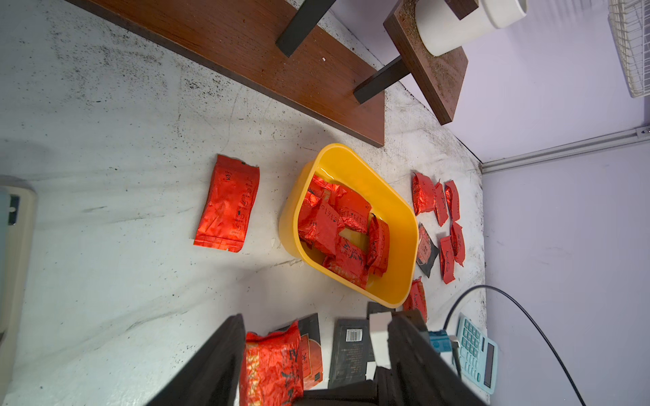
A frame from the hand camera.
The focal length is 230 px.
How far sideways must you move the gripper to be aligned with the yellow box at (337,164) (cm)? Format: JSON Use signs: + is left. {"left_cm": -2.7}
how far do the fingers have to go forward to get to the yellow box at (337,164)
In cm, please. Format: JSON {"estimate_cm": 27.3}
